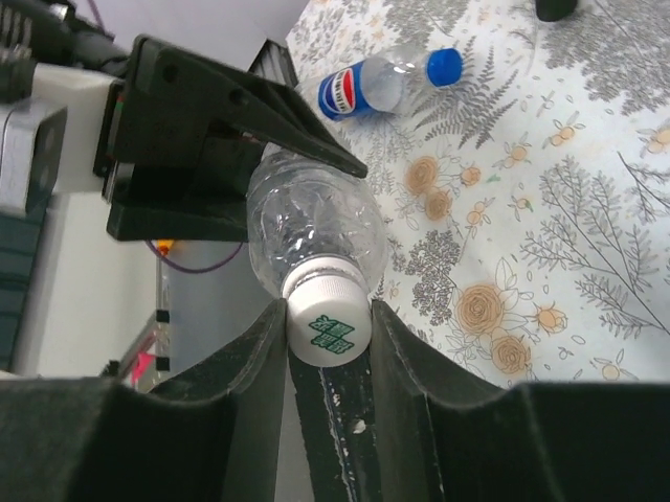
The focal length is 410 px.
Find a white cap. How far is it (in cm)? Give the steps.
Location: (329, 319)
Edges: (322, 258), (333, 365)
Apparent size = sqrt((333 - 322)^2 + (365 - 258)^2) = 108 px
Real size: about 3.7 cm
Depth = focal length * real size / apparent size = 410 * 3.7 / 108 = 14.0 cm
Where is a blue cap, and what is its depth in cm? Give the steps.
Location: (445, 62)
Edges: (426, 67), (462, 67)
Apparent size = 462 - 426 = 36 px
Real size: about 3.1 cm
Depth = focal length * real size / apparent size = 410 * 3.1 / 36 = 35.3 cm
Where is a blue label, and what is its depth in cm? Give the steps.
Location: (340, 96)
Edges: (337, 72), (348, 116)
Apparent size = sqrt((348 - 337)^2 + (116 - 72)^2) = 45 px
Real size: about 4.8 cm
Depth = focal length * real size / apparent size = 410 * 4.8 / 45 = 43.7 cm
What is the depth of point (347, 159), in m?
0.229
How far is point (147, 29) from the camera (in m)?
0.699
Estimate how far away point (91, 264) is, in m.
2.337
